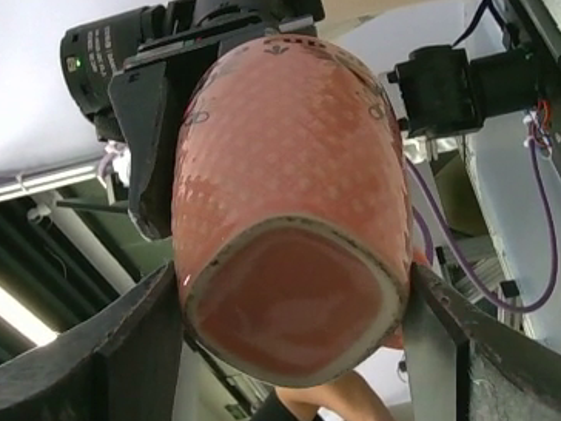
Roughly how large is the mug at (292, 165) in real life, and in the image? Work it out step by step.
Real size: about 8.9 cm
Edges: (292, 36), (292, 384)
Size in the image = 384 - 36 = 348 px
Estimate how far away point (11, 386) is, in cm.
7.2
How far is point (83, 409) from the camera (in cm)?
7.4
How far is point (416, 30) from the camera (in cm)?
91.7
